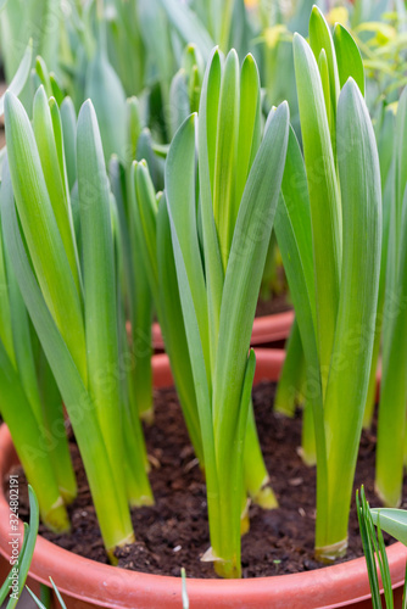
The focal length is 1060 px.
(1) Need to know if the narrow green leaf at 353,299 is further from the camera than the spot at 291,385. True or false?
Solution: False.
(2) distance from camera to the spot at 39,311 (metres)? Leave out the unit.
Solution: 0.505
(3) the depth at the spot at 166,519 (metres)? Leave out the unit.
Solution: 0.586
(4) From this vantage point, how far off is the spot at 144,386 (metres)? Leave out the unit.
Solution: 0.668
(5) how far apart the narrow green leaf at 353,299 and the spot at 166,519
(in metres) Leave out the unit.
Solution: 0.177
